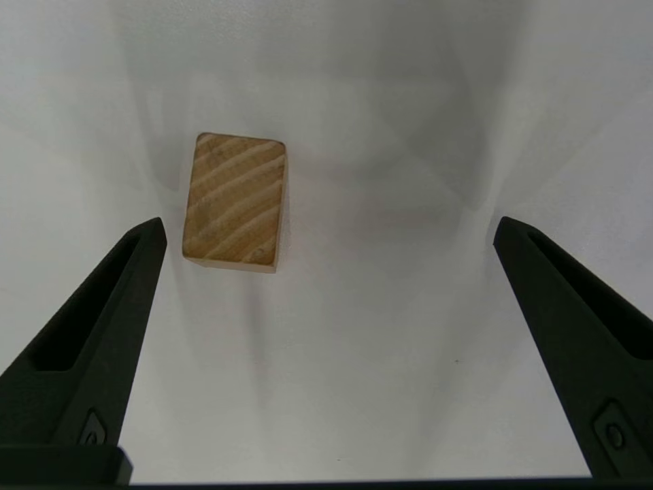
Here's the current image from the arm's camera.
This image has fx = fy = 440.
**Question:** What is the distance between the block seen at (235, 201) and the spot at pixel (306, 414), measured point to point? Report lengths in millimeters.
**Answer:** The segment joining the block seen at (235, 201) and the spot at pixel (306, 414) has a length of 126 millimetres.

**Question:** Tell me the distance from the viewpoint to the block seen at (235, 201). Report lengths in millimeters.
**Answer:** The camera is separated from the block seen at (235, 201) by 119 millimetres.

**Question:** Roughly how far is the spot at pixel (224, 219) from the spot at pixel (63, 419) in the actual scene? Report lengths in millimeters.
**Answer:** In the real scene, the spot at pixel (224, 219) and the spot at pixel (63, 419) are separated by 65 millimetres, point to point.

